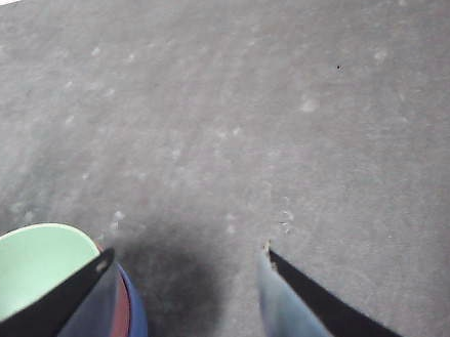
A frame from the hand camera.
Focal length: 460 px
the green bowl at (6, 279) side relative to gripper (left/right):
left
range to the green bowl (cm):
36.7
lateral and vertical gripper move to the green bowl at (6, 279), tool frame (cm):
left 14.5; down 14.1
